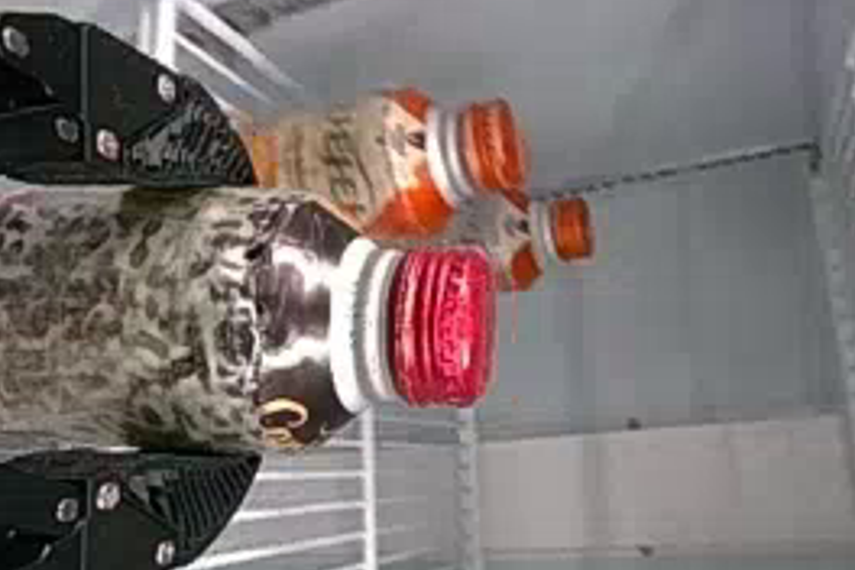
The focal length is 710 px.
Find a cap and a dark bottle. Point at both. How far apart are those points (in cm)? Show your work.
Cap: pixel (571, 215), depth ≈ 41.1 cm
Dark bottle: pixel (147, 319), depth ≈ 14.0 cm
Offset across the image ≈ 13.2 cm
Depth offset = 41.1 − 14.0 = 27.1 cm
Total distance = √(offset across the image² + depth offset²) = √(13.2² + 27.1²) = 30.1 cm
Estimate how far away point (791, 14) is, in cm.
36.0
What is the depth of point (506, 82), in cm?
40.7
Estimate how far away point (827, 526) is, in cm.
46.8
